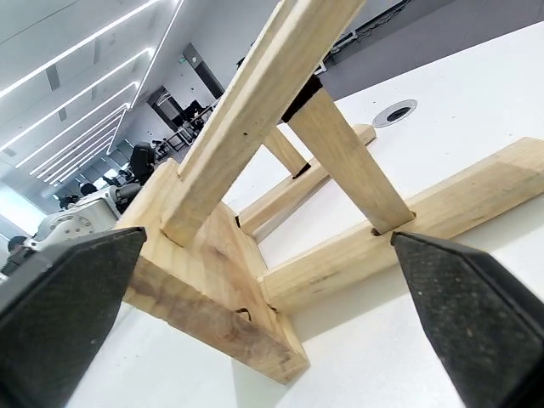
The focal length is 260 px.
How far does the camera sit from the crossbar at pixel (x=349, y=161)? About 0.145 meters
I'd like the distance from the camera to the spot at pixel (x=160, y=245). About 0.129 meters
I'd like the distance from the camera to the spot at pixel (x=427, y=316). About 0.078 meters
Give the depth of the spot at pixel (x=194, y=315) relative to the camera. About 0.122 meters
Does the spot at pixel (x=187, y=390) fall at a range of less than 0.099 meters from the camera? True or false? False
